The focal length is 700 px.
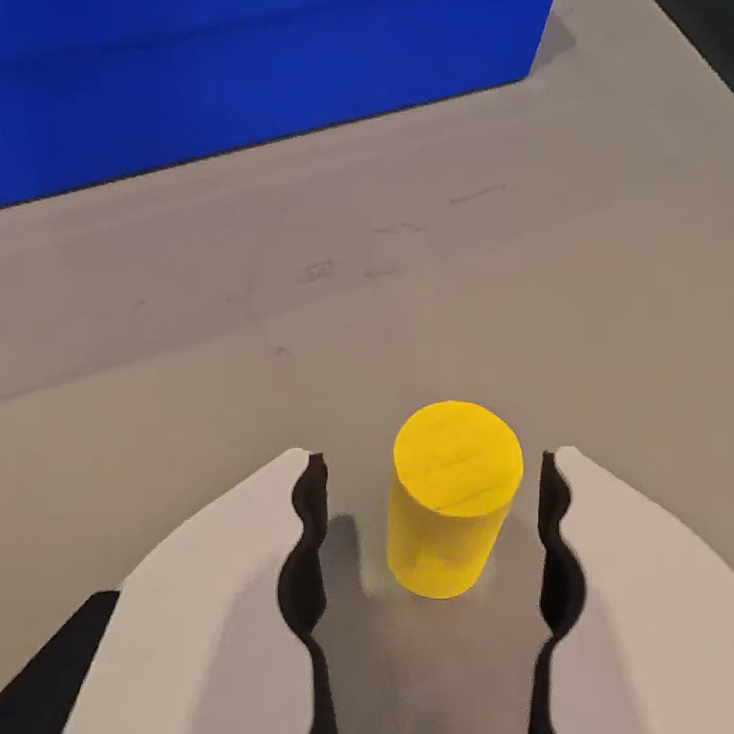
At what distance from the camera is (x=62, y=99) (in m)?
0.26

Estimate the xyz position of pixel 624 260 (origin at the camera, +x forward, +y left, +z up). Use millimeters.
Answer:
(279, -103, 38)

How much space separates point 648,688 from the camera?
0.07 meters

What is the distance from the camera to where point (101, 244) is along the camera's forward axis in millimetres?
276

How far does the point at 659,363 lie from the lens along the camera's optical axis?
25.0 cm

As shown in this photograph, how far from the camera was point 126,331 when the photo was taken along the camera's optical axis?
0.25m

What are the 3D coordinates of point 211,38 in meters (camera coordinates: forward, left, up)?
(0.264, 0.048, 0.102)

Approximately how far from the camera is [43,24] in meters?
0.24

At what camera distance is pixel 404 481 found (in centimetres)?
15.4

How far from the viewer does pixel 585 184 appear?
30.3 cm

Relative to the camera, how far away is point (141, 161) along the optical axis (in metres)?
0.29

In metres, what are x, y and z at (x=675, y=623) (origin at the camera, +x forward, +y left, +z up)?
(0.080, -0.039, -0.032)
